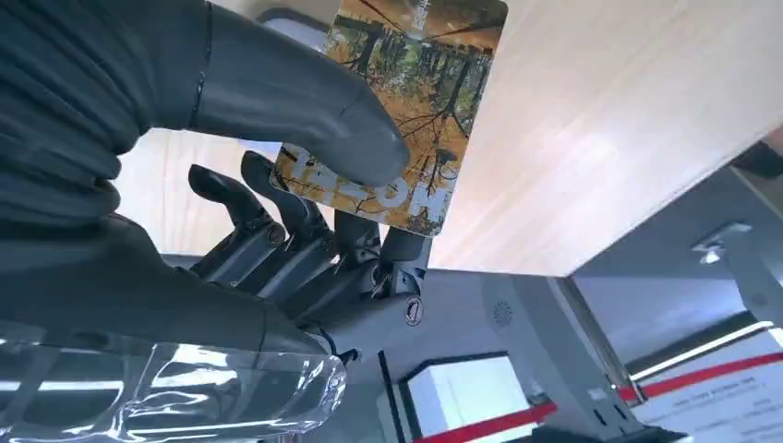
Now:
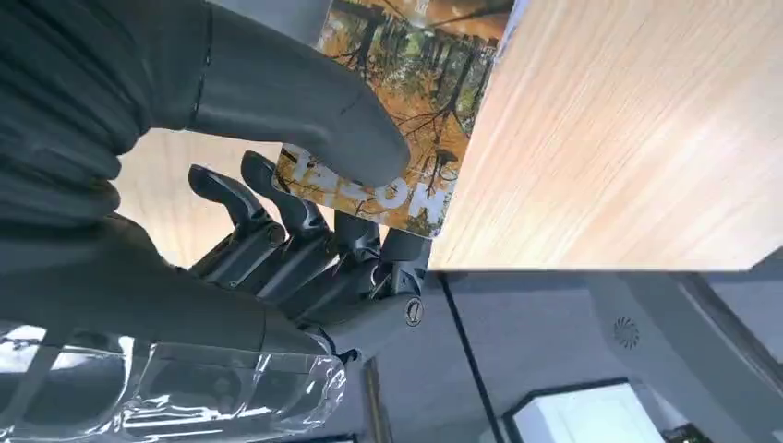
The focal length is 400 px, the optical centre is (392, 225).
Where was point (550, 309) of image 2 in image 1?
[449, 290]
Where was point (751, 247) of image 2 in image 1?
[567, 263]
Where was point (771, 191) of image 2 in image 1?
[574, 231]
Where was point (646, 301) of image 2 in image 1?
[521, 289]
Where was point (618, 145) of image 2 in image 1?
[479, 200]
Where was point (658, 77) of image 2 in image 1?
[501, 167]
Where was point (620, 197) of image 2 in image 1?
[481, 229]
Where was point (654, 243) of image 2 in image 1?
[504, 257]
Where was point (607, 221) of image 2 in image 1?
[472, 242]
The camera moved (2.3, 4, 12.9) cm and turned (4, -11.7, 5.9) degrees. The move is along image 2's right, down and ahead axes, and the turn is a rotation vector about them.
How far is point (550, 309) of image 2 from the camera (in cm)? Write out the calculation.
Same point in image 1: (449, 290)
Lens distortion: small
Without the rotation = (449, 290) rotated by (-4, 11.7, -5.9) degrees = (546, 312)
Shift in x = 546 - 550 = -4 px, too small to triangulate
Depth ≈ 211.2 cm
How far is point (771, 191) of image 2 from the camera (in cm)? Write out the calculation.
Same point in image 1: (574, 231)
Lens distortion: small
Without the rotation = (574, 231) rotated by (-4, 11.7, -5.9) degrees = (686, 236)
Shift in x = 686 - 771 = -85 px
Pixels from centre = 686 - 392 = 294 px
Depth = (focal length · move right - pixels from centre · move ahead) / shift = (400 · 2.3 - 294 · 12.9) / (-85) = (920 - 3792.6) / (-85) = -2872.6 / (-85) = 33.8 cm
